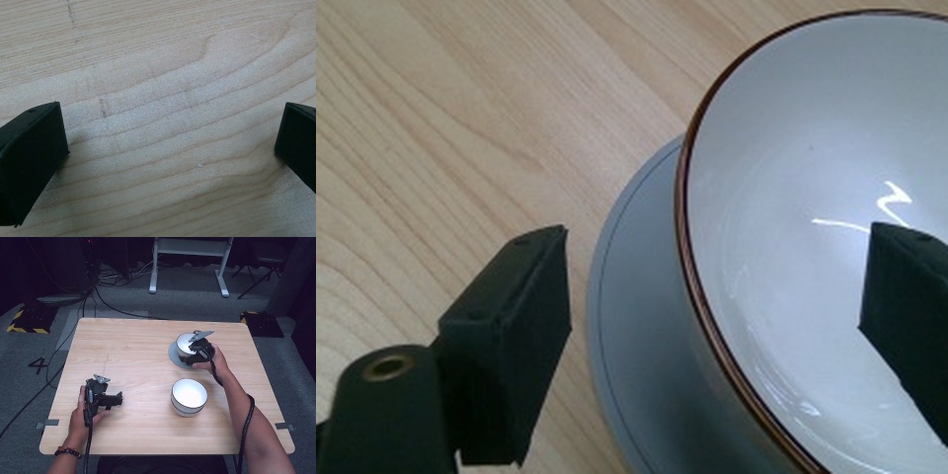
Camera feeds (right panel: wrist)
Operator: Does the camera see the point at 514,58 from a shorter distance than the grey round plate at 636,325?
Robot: nope
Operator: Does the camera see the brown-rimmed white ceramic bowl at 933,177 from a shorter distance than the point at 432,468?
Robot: nope
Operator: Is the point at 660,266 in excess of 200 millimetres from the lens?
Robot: nope
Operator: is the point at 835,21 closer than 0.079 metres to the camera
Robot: nope
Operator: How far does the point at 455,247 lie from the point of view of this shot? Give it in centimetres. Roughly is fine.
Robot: It's 16 centimetres away.
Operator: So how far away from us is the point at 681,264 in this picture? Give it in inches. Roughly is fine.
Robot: The point at 681,264 sits about 3 inches away.
